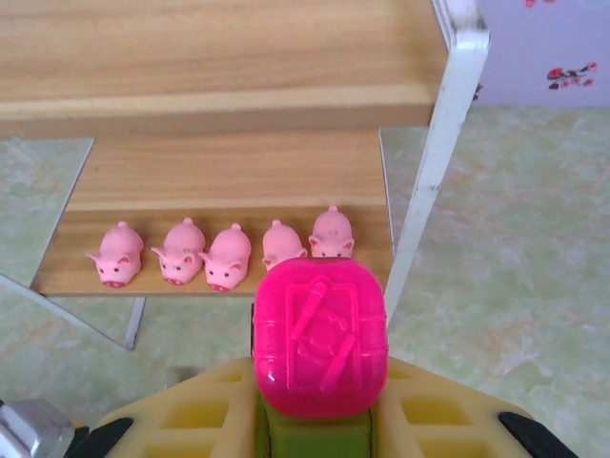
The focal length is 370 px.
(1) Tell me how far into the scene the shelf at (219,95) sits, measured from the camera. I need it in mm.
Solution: 140
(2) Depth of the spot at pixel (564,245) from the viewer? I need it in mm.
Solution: 465
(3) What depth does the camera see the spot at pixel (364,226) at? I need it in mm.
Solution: 307
